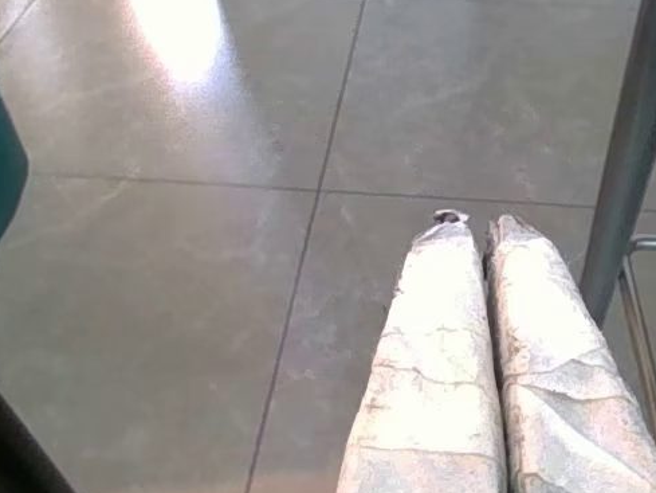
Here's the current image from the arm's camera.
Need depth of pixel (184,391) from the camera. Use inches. About 36.7 in
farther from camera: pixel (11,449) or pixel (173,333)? Pixel (173,333)
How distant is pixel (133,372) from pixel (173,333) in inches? About 2.6 in
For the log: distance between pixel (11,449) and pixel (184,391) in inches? About 21.6 in
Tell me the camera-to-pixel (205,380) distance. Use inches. About 37.1 in
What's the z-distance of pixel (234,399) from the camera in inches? About 36.3 in
